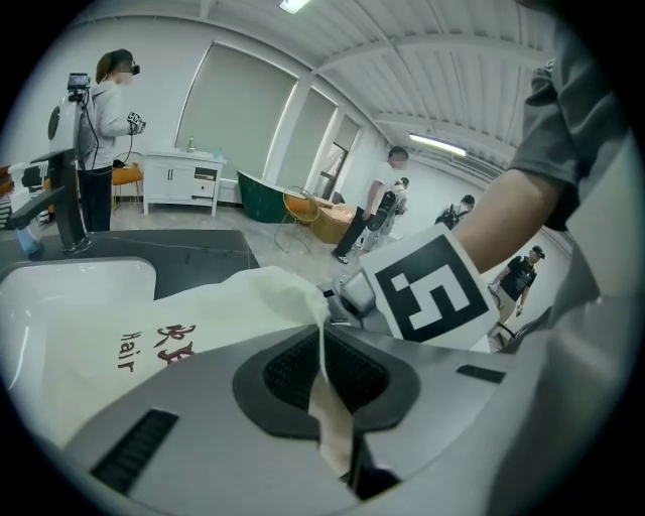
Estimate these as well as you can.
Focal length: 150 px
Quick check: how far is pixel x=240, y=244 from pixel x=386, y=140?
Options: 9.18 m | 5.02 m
5.02 m
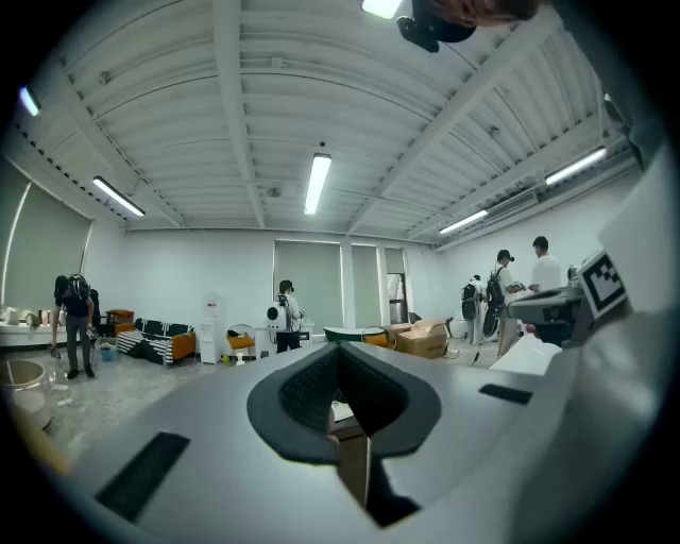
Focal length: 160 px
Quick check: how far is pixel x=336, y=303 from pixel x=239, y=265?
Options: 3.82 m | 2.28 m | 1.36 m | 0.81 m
2.28 m
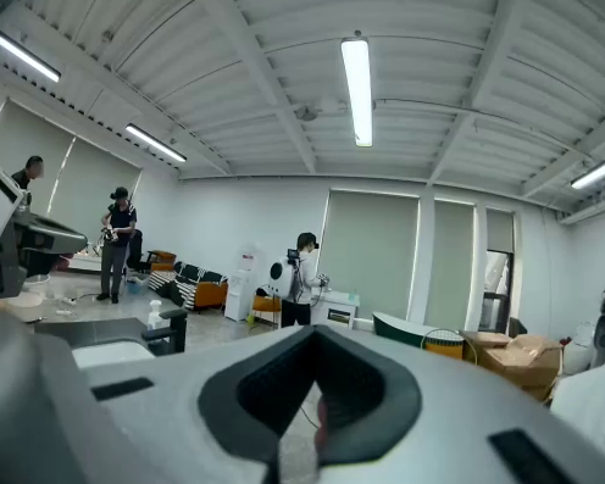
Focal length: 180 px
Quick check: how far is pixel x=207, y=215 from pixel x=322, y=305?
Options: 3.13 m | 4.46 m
3.13 m
